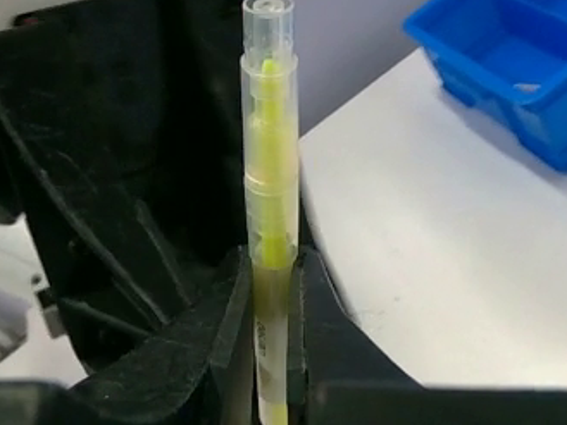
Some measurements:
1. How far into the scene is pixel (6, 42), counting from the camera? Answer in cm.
16.4 centimeters
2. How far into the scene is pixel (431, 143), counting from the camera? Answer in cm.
61.3 centimeters
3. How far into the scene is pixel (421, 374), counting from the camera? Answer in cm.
47.0 centimeters
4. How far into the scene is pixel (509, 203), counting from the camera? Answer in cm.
51.8 centimeters
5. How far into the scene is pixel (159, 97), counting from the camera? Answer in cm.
18.7 centimeters
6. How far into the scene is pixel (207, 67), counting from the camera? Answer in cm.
18.1 centimeters
